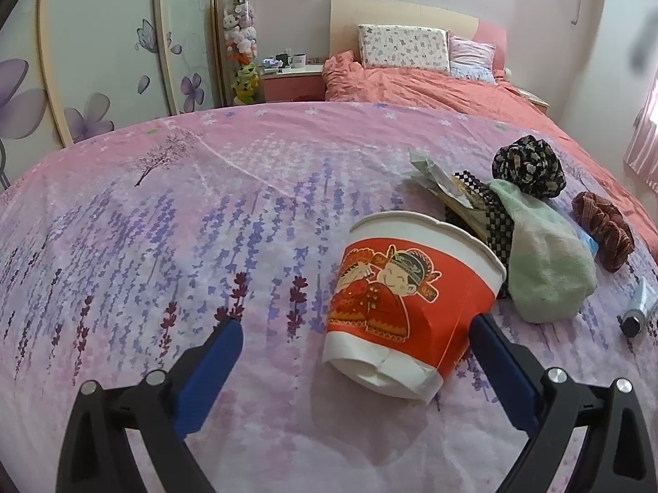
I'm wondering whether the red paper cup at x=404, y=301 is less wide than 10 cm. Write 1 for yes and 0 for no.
1
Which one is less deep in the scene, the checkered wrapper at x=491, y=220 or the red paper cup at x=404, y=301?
the red paper cup
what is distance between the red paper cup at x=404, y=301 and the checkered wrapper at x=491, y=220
4.0 in
